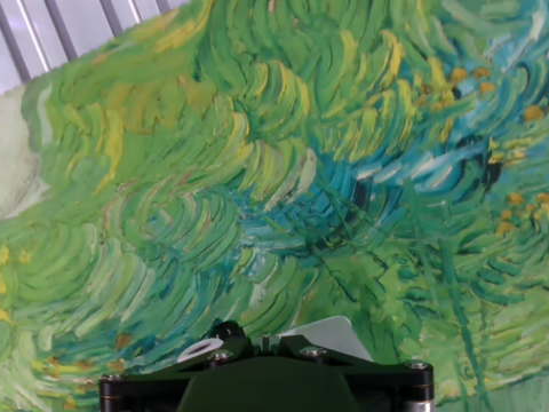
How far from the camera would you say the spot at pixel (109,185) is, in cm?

39.1 cm

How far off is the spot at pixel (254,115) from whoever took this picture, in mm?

390 mm

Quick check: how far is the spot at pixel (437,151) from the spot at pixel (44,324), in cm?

32.5 cm

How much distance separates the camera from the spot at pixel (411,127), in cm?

39.2 cm

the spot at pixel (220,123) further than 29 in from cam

No

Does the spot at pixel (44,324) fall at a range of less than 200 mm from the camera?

No

